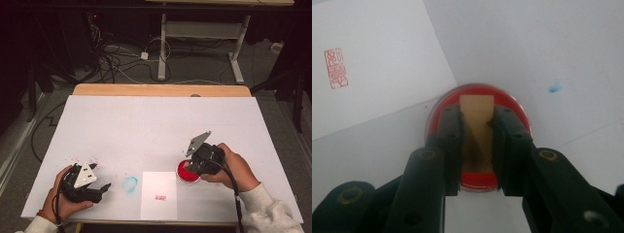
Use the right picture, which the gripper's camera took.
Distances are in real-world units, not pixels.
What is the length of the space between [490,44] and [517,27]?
29 millimetres

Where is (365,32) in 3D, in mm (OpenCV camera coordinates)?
(-82, -67, 164)

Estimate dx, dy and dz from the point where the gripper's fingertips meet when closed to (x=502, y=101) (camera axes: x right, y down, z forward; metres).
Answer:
(0.023, -0.020, 0.048)

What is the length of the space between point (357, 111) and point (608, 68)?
0.710 feet

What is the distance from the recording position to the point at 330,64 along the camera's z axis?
0.16 meters

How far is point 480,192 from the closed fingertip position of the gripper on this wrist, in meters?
0.07

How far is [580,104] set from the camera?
7.30 inches

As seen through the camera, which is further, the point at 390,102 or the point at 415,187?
the point at 390,102

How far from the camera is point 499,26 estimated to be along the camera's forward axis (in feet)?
0.60

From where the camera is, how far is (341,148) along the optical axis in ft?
0.49

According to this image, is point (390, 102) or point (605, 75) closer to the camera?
point (390, 102)

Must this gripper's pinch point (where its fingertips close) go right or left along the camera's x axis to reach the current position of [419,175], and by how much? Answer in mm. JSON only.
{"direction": "left", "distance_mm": 18}

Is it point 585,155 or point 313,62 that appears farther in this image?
point 585,155

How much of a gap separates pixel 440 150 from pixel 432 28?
129 millimetres

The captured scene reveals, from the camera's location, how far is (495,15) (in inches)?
7.25

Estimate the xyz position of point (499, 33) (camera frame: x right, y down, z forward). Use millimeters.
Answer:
(27, -71, 182)

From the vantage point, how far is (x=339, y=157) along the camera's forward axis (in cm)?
14.8

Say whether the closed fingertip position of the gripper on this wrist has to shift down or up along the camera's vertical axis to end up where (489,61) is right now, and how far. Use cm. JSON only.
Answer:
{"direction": "up", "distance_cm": 5.4}

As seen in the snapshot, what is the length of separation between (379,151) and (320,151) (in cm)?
4.2

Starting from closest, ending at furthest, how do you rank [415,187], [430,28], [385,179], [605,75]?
[415,187] < [385,179] < [430,28] < [605,75]

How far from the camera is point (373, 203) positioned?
0.06m

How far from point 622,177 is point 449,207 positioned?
14.7 centimetres

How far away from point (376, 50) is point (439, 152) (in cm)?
12.6

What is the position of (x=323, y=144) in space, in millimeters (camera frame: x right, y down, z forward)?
(-105, 21, 148)

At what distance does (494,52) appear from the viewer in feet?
0.59

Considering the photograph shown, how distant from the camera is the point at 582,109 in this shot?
185 mm

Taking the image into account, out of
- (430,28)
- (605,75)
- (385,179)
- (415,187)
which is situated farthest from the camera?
(605,75)
